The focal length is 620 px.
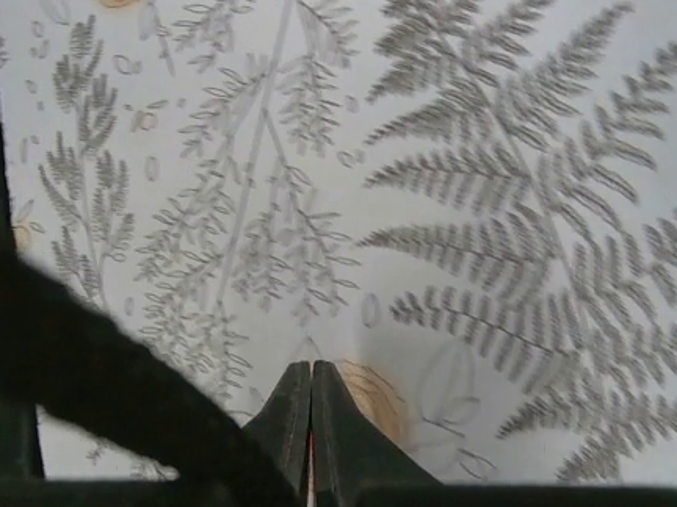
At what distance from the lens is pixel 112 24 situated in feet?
0.718

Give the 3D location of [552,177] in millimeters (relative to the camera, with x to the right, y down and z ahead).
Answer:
(58, -20, 170)

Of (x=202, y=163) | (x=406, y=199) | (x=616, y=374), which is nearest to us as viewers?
(x=616, y=374)

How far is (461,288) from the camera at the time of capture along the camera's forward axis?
174 mm

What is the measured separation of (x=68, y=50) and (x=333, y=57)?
0.102m

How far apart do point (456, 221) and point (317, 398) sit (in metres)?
0.081

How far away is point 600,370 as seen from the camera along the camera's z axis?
0.530 ft

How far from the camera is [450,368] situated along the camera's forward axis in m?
0.173

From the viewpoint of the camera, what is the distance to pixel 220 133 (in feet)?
0.662

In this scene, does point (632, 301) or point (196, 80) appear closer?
point (632, 301)

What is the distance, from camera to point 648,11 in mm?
167

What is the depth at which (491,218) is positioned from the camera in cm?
17.4

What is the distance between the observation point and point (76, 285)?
0.214 metres

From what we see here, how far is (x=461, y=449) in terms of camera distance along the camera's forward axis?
17.0 cm

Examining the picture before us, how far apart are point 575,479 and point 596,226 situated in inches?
2.66

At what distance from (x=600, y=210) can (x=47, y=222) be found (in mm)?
183

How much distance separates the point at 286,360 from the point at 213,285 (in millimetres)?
34

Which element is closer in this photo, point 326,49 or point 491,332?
point 491,332

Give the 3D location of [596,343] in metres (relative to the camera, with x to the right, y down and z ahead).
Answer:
(0.068, 0.024, 0.162)

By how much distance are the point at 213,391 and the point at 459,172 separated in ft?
0.333

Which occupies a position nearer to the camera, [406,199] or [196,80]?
[406,199]

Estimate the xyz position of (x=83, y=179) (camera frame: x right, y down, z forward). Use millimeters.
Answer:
(-90, -26, 217)

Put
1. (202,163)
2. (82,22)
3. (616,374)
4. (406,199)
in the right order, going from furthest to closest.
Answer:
(82,22) → (202,163) → (406,199) → (616,374)
